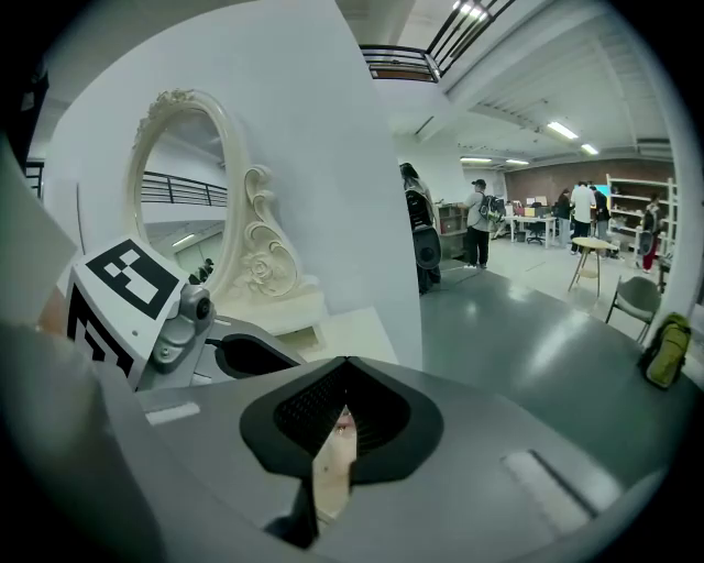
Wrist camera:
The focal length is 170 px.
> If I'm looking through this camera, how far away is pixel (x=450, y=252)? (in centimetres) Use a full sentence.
The estimated depth of pixel (x=450, y=252) from the camera is 298.7 centimetres.
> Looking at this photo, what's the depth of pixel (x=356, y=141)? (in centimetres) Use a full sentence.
The distance from the camera to pixel (x=356, y=141) is 36.4 centimetres.
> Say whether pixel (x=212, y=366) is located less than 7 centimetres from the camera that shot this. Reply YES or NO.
NO
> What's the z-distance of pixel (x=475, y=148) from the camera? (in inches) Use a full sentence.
Pixel (x=475, y=148) has a depth from the camera of 117.9 inches.
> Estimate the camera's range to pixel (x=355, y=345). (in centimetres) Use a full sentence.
Pixel (x=355, y=345) appears at a camera distance of 32.7 centimetres.
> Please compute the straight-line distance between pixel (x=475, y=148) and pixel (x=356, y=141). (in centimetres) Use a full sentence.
distance from pixel (x=475, y=148) to pixel (x=356, y=141) is roughly 501.2 centimetres
